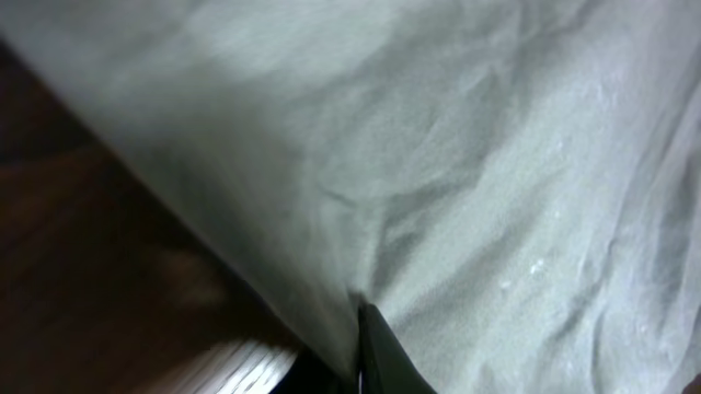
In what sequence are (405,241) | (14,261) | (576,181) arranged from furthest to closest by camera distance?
(576,181)
(405,241)
(14,261)

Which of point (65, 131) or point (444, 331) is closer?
point (65, 131)

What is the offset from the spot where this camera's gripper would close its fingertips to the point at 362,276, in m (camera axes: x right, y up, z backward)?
(0.004, 0.010, -0.010)

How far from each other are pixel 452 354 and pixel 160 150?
10.7 cm

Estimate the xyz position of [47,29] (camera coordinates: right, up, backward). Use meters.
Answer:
(-0.066, 0.036, -0.076)

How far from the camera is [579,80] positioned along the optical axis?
0.468 feet

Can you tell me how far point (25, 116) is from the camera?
0.247 ft

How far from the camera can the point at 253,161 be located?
3.75 inches

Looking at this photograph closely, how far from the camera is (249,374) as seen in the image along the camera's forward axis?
98mm

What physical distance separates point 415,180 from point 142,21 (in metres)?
0.08

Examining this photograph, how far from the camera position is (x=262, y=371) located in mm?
100

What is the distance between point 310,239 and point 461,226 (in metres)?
0.05

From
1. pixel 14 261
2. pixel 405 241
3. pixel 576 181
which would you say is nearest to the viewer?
pixel 14 261

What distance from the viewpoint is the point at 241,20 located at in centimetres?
9.2

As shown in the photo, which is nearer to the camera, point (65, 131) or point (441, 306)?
point (65, 131)

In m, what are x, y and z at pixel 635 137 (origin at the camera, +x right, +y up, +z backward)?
(0.128, 0.027, -0.159)

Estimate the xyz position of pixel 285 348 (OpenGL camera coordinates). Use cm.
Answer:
(-1.9, -4.4, -10.2)

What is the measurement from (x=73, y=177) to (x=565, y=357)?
176 millimetres

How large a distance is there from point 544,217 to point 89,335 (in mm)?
149

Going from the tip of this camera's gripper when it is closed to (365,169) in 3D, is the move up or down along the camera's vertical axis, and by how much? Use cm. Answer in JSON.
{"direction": "up", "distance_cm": 4.2}

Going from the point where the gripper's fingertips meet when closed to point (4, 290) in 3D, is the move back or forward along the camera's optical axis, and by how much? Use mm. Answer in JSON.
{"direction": "back", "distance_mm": 20}

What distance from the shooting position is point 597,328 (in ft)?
0.49

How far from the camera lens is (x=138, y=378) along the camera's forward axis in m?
0.09

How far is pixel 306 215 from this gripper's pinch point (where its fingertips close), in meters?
0.03

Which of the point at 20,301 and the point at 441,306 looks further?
the point at 441,306

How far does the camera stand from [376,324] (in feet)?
0.26

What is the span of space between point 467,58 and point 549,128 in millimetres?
44
